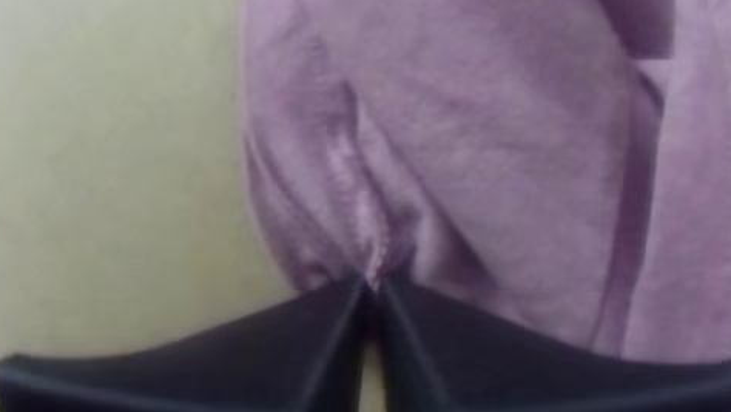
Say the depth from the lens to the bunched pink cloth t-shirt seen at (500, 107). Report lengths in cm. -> The distance from the camera to the bunched pink cloth t-shirt seen at (500, 107) is 10.3 centimetres.
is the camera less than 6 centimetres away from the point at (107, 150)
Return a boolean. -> false
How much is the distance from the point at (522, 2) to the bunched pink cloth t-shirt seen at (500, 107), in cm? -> From the point at (522, 2) to the bunched pink cloth t-shirt seen at (500, 107) it is 2.2 centimetres.
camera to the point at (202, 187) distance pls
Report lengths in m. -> The depth of the point at (202, 187) is 0.124 metres.
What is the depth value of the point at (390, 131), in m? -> The point at (390, 131) sits 0.112 metres from the camera.
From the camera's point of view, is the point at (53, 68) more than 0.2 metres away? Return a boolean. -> false
